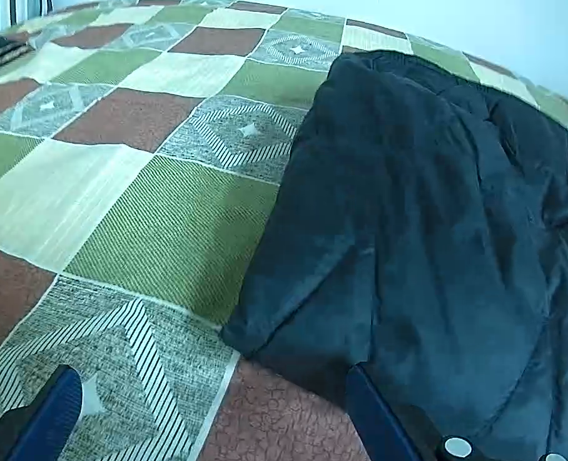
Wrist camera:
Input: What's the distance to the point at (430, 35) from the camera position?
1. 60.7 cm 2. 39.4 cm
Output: 1.
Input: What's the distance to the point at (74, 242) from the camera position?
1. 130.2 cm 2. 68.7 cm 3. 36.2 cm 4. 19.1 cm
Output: 4.
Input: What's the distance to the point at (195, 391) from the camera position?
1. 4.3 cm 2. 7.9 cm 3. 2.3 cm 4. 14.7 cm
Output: 4.
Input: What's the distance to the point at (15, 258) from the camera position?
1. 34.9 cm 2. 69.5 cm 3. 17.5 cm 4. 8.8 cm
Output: 3.
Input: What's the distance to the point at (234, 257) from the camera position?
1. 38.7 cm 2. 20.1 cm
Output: 2.
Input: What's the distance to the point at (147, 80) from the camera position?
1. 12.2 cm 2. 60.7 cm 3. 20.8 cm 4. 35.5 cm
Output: 4.
